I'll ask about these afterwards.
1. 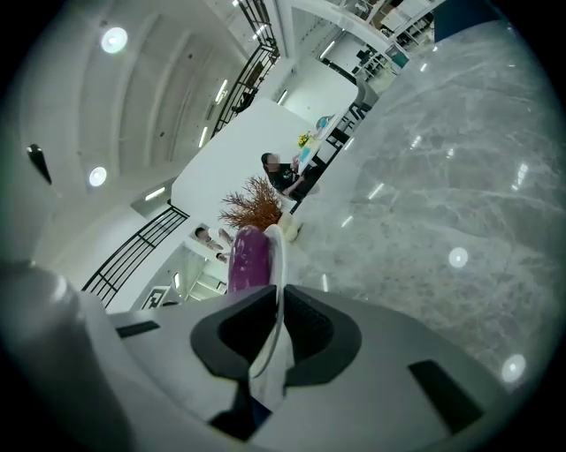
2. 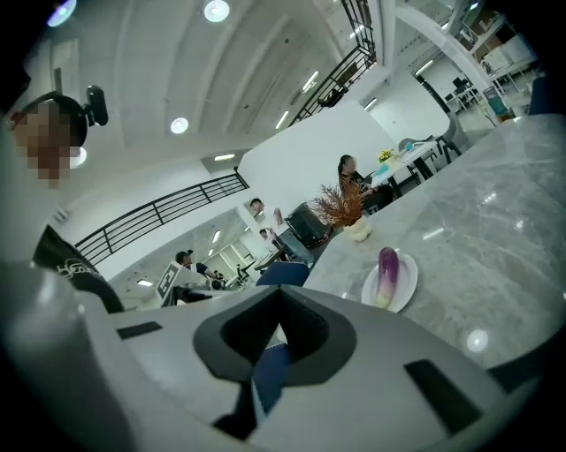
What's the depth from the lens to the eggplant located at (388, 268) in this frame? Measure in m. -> 0.25 meters
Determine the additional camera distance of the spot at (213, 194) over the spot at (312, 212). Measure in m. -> 0.78 meters
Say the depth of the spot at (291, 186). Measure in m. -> 3.89 meters
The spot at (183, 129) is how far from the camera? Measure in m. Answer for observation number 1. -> 4.86 meters
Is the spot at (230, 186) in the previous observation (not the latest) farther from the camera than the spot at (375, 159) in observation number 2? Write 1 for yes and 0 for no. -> 1
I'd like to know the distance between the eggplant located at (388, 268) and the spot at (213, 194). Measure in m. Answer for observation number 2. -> 5.00 meters
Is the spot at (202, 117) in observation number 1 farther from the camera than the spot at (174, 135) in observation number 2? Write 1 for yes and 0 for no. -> 1
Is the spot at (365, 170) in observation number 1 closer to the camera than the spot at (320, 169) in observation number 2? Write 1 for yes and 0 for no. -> 1
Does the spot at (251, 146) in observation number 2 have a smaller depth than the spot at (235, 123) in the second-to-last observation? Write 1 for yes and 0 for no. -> 0
